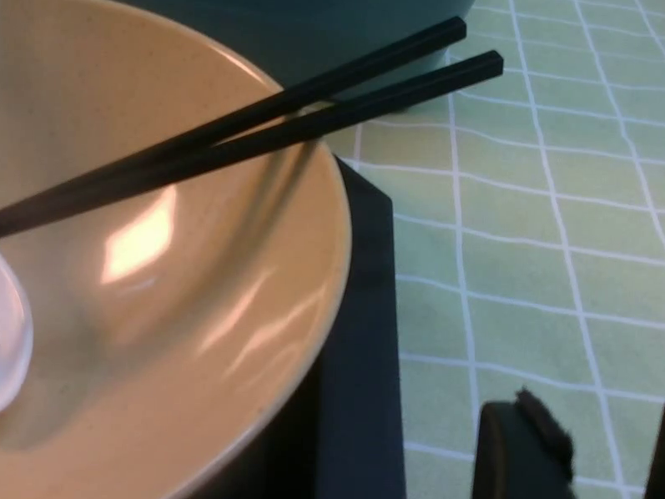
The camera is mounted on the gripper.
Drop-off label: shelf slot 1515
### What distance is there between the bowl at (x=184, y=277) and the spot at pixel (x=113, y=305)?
1.1 in

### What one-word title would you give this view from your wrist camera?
Tableware

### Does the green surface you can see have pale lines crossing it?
Yes, it does.

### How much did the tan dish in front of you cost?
Can't tell from the photo.

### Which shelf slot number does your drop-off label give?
The label gives shelf slot 1515.

